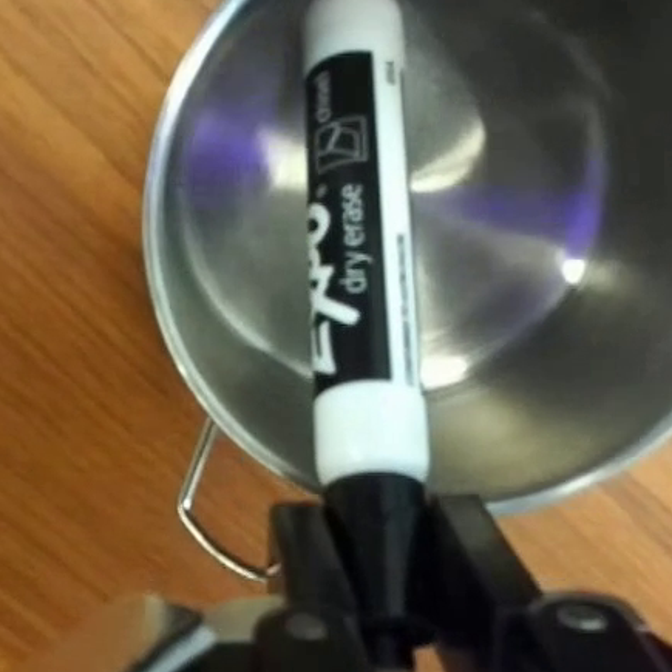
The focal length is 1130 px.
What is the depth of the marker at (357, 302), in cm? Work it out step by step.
True span ≈ 1.6 cm
Edges: (312, 304), (414, 301)
Span in the image = sqrt((414 - 312)^2 + (304 - 301)^2) = 102 px
Distance from the camera = focal length * true span / span in the image = 1130 * 1.6 / 102 = 17.7 cm
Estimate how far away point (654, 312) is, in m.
0.196
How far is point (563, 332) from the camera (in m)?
0.223
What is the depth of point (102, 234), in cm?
24.0
